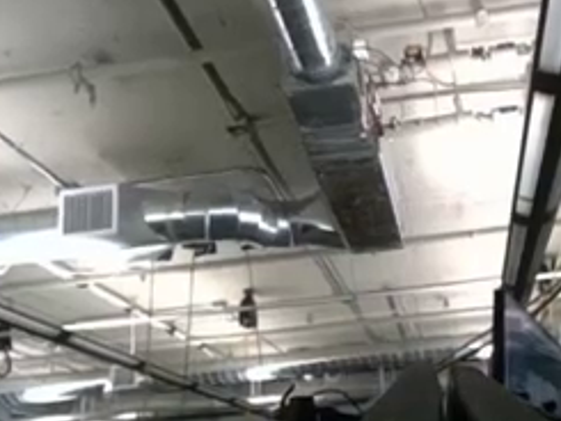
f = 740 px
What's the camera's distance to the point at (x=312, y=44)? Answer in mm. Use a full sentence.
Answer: The z-distance from the camera to the point at (x=312, y=44) is 2379 millimeters.
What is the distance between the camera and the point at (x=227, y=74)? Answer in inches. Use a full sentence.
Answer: The depth of the point at (x=227, y=74) is 118.3 inches.
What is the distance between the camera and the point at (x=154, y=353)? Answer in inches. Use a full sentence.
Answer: The camera sees the point at (x=154, y=353) at a depth of 211.1 inches.
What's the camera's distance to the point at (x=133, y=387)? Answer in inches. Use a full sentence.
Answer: The estimated depth of the point at (x=133, y=387) from the camera is 208.0 inches.
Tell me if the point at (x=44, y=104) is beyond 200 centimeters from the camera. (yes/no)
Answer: yes
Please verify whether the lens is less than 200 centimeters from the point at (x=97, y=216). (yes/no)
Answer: no
